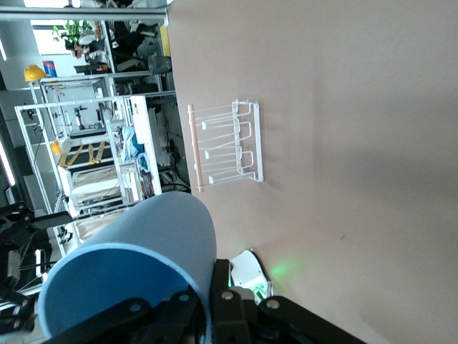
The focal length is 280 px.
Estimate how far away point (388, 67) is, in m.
0.426
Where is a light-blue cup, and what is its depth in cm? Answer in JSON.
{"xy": [156, 251], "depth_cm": 11.5}
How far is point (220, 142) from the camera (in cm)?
102.2
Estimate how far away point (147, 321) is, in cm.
10.7
